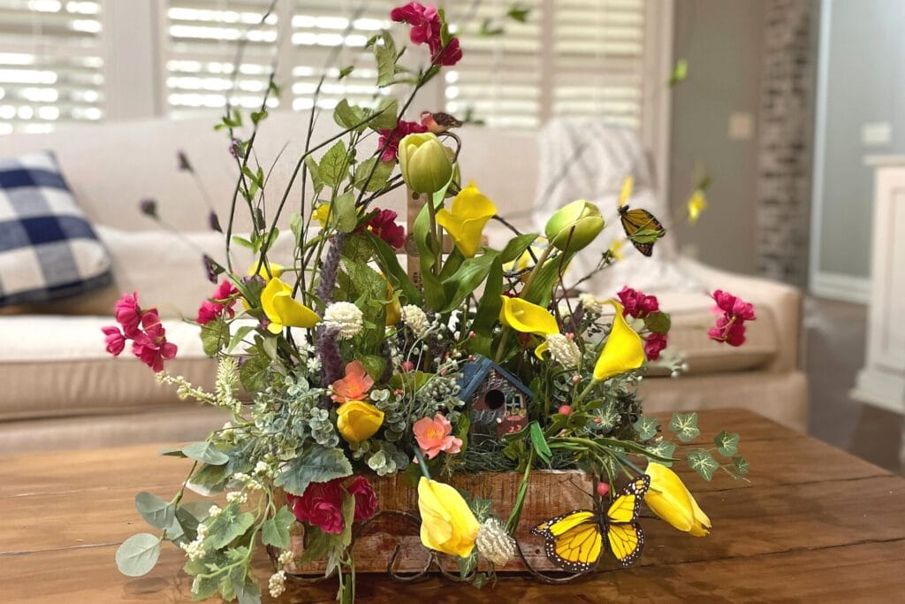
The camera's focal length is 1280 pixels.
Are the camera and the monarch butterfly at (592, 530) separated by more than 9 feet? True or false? false
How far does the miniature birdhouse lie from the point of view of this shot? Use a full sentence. The z-distance from the camera to the miniature birdhouse is 4.1 feet.
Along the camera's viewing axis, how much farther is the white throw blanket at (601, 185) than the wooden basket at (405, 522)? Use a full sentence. Subtracting the depth of the wooden basket at (405, 522) from that of the white throw blanket at (601, 185) gives 7.0 feet.
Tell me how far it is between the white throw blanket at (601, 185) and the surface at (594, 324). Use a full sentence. The estimated distance from the surface at (594, 324) to the white throw blanket at (601, 185) is 6.7 feet.
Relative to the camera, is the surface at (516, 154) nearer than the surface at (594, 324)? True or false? false
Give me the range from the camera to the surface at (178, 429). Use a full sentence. The camera is separated from the surface at (178, 429) by 8.0 feet.
